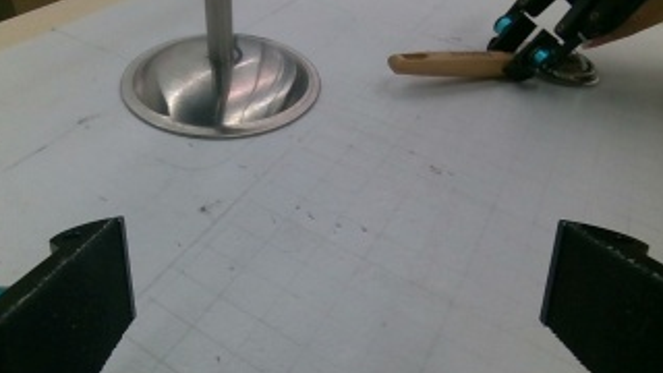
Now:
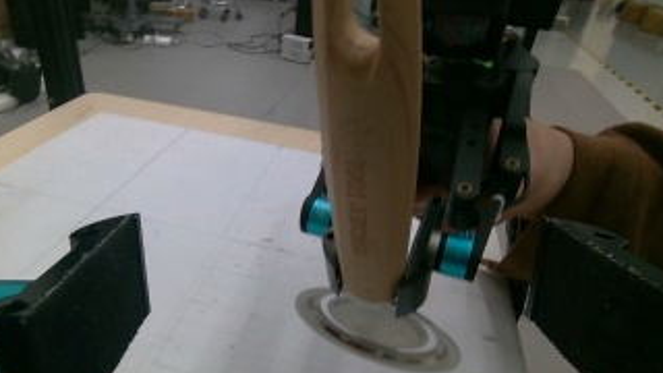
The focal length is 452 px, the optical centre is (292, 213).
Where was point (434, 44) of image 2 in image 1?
out of view
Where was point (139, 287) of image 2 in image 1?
on the gripper
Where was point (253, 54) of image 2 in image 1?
out of view
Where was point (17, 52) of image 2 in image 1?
out of view
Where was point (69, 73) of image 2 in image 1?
out of view
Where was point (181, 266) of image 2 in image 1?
[377, 43]
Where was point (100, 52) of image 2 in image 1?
out of view
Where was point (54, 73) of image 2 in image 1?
out of view
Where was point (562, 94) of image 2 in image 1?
out of view
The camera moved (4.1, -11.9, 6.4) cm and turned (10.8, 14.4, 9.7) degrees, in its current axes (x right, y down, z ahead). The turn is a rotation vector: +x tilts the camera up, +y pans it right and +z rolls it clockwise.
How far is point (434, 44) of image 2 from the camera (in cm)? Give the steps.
In image 1: out of view, so can't triangulate
Estimated depth: about 18.9 cm
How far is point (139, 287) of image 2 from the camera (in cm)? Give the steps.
In image 1: it moves with the camera, so can't triangulate
Estimated depth: about 9.5 cm
